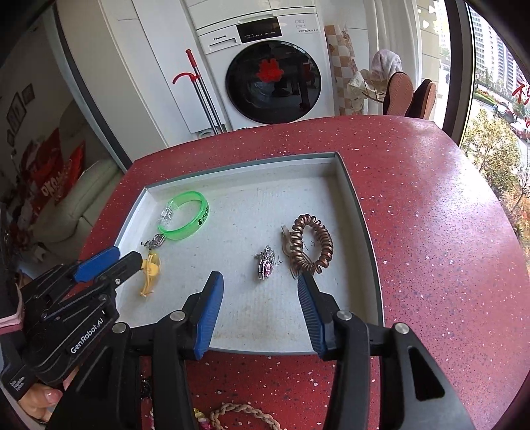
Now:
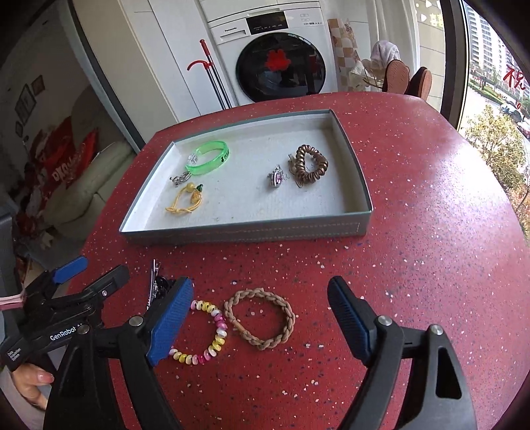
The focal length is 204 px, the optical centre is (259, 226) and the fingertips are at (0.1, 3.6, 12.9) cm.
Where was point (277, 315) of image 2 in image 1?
[265, 428]
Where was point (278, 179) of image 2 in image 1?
[268, 269]
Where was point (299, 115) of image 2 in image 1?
[297, 160]
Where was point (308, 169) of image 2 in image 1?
[306, 249]
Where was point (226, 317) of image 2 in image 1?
[213, 427]
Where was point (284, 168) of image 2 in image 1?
[276, 246]
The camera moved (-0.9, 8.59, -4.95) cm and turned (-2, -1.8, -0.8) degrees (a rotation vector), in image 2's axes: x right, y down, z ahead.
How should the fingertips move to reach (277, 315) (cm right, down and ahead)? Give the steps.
Match in image 1: (265, 428)
Lens distortion: too large to triangulate
Depth by eye ≈ 15.8 cm
Right of the camera ≈ 1.5 cm
Down from the camera ≈ 7.4 cm
From the fingertips = (right, down, depth) - fingertips = (1.5, 7.4, 15.8) - (0.1, 3.6, 12.9) = (1.4, 3.8, 2.9) cm
Would closing now pinch that exact spot? no
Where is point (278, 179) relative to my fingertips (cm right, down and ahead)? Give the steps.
Match in image 1: (268, 269)
Lens distortion: small
With the camera's turn undone = (268, 269) rotated by (2, 1.8, 0.8) degrees = (274, 262)
Disparity in y = 262 - 179 = 83 px
Pixels from centre = 262 - 226 = 36 px
Depth = (focal length × move down - pixels from centre × move ahead) / disparity = (204 × 8.59 - 36 × (-4.95)) / 83 = (1752.36 - (-178.2)) / 83 = 1930.56 / 83 = 23.3 cm
Right of the camera ≈ 2.3 cm
Down from the camera ≈ -5.5 cm
From the fingertips = (right, down, depth) - fingertips = (2.3, -5.5, 23.3) - (0.1, 3.6, 12.9) = (2.2, -9.1, 10.4) cm
Would closing now pinch that exact spot? no
